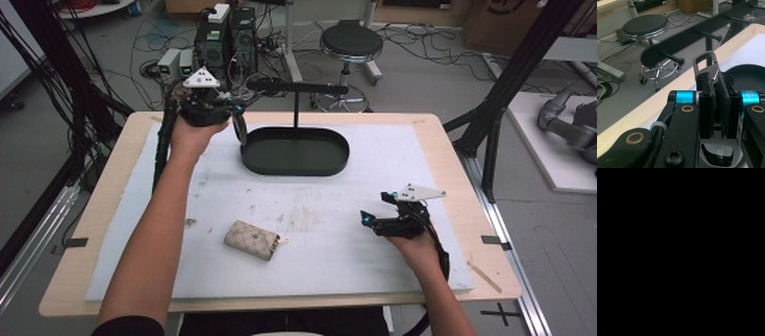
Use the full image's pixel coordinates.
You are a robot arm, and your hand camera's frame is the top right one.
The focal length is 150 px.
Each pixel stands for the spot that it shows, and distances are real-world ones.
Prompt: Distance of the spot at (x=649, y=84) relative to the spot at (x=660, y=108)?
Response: 105 cm

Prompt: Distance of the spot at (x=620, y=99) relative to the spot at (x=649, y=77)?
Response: 31 cm

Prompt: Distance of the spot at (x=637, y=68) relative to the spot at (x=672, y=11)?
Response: 151 cm

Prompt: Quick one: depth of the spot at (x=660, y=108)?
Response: 37 cm

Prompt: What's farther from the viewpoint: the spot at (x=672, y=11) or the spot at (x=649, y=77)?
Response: the spot at (x=672, y=11)

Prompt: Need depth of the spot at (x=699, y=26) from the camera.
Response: 22 cm

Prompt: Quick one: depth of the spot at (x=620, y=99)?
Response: 133 cm

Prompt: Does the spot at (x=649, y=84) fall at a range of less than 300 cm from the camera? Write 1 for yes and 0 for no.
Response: 1

